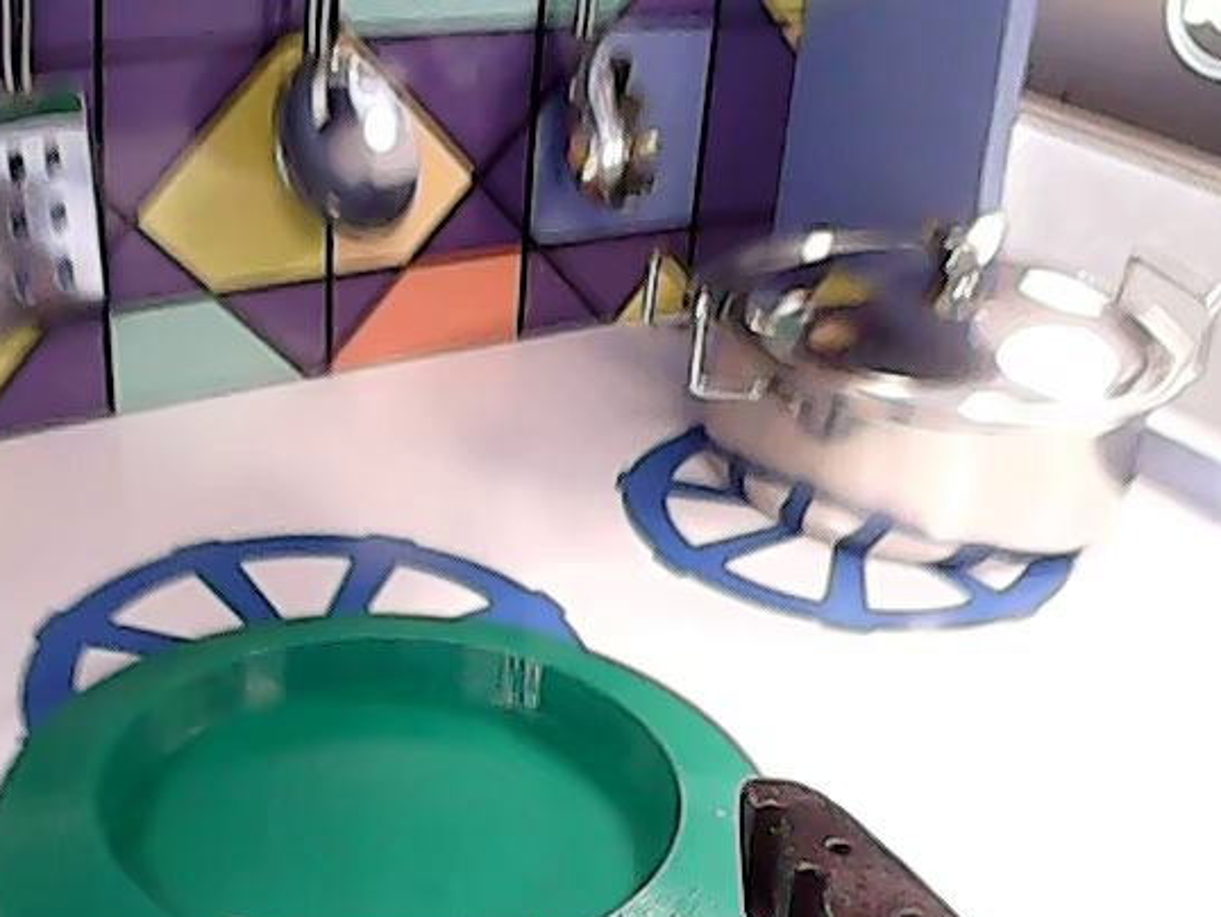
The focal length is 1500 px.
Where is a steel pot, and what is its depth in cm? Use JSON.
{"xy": [963, 396], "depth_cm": 29.8}
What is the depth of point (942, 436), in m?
0.298
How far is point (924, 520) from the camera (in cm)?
31.3
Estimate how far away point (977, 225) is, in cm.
32.3
